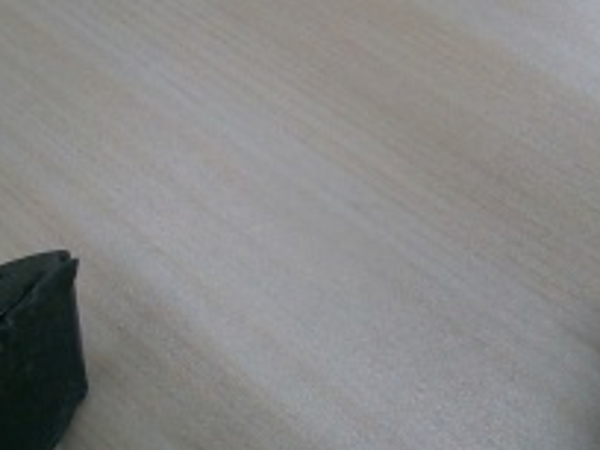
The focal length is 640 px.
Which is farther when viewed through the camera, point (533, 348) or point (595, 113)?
point (595, 113)

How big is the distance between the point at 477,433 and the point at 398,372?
1.5cm

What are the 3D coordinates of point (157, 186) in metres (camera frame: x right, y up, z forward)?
(-0.026, 0.007, 0.118)

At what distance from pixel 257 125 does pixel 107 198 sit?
0.103 ft

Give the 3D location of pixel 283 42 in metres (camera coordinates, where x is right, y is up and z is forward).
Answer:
(-0.003, 0.038, 0.134)

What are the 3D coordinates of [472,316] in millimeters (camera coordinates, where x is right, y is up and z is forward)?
(28, -15, 105)

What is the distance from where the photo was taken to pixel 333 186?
11.7cm

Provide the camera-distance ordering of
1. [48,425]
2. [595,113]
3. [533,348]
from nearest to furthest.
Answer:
[48,425] → [533,348] → [595,113]

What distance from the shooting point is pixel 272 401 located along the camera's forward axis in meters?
0.099

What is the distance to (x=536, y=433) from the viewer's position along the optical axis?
0.315 ft

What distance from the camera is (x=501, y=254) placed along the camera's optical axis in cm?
11.0

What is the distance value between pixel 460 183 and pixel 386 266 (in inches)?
0.86

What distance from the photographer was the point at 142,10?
0.139 metres

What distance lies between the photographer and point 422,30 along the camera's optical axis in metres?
0.135

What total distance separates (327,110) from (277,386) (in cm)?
5.5

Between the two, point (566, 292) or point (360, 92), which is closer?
point (566, 292)

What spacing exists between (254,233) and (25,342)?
48 mm

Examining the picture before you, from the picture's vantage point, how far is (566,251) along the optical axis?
0.362 feet

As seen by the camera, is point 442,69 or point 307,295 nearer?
point 307,295

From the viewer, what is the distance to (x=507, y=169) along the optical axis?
0.389ft

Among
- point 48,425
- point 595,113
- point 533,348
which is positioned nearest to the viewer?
point 48,425

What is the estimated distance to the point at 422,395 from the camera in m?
0.099

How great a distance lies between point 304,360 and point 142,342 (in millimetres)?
26
